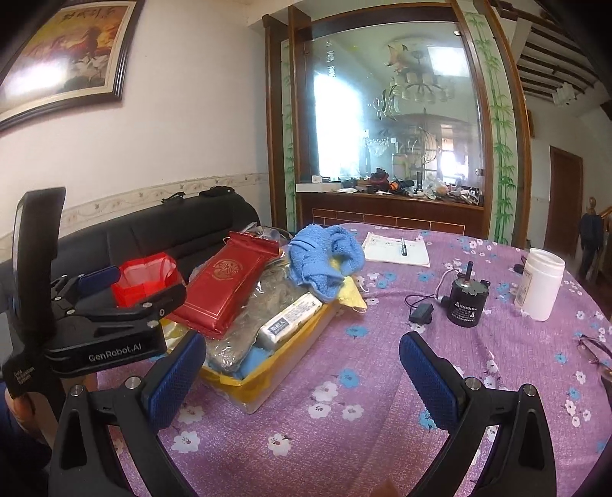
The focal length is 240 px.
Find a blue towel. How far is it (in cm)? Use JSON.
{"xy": [315, 244], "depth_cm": 29.5}
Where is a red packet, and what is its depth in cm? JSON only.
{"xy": [217, 294], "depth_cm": 25.1}
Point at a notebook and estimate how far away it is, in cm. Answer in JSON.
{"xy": [379, 249], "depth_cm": 58.6}
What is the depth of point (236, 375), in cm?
18.7
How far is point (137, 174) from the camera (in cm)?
107.9
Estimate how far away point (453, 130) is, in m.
1.018
